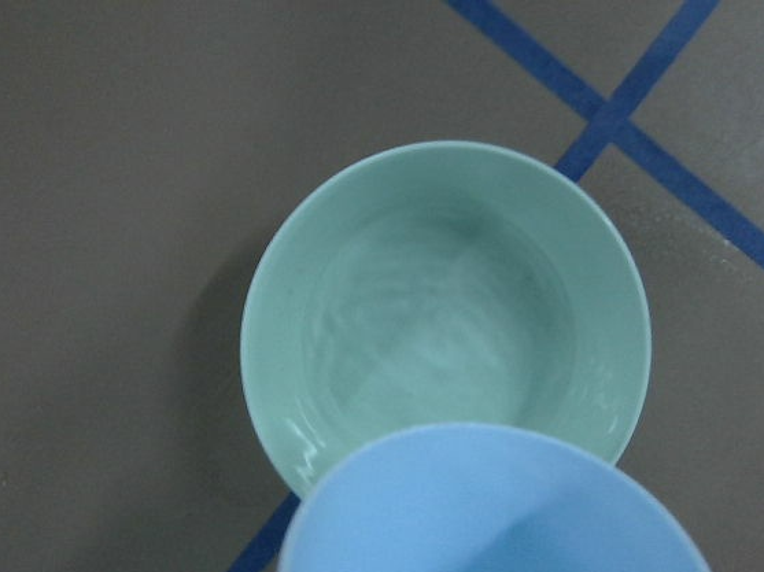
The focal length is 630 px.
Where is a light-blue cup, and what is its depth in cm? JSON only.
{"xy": [454, 541], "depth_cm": 15.5}
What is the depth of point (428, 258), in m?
0.220
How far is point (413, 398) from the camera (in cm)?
22.2
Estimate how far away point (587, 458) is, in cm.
14.0
